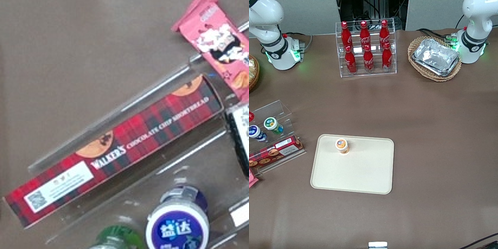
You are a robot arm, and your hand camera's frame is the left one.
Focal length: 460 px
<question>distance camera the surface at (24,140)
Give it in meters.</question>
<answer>about 0.599 m</answer>
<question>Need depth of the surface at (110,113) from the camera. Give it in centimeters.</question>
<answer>about 57.2 cm</answer>
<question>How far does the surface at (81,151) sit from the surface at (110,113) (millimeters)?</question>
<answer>about 113 mm</answer>
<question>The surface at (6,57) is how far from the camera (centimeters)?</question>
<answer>about 59.5 cm</answer>
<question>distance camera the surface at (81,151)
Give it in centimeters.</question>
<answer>about 46.9 cm</answer>
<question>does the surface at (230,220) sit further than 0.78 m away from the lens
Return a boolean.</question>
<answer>false</answer>
